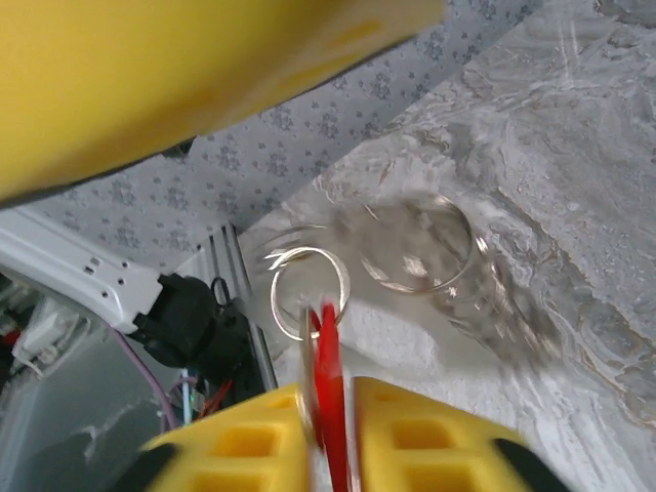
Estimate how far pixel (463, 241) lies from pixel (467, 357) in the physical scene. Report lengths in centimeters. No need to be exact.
14 centimeters
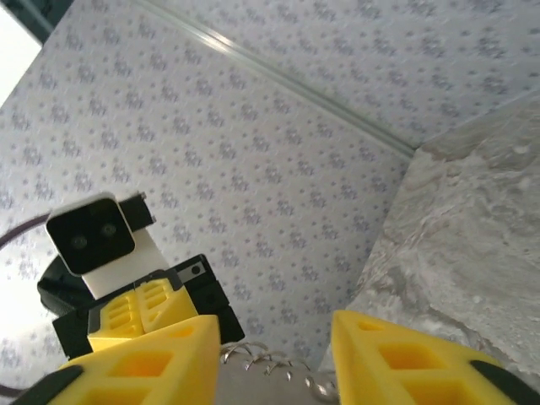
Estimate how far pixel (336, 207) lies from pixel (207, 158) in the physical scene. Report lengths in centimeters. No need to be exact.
35 centimeters
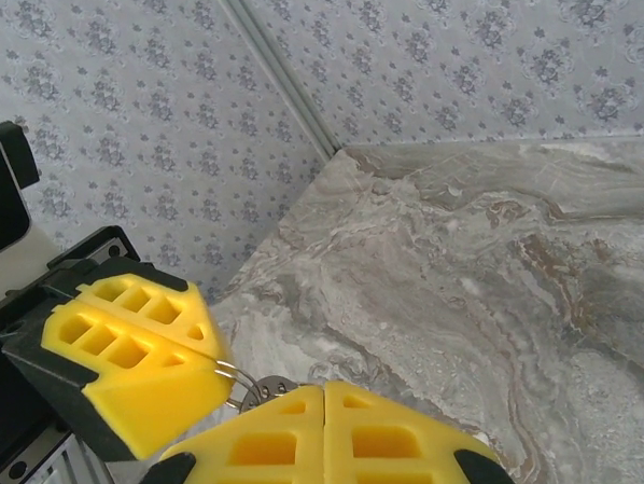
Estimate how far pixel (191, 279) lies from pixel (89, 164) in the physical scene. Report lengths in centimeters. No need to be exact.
27 centimeters
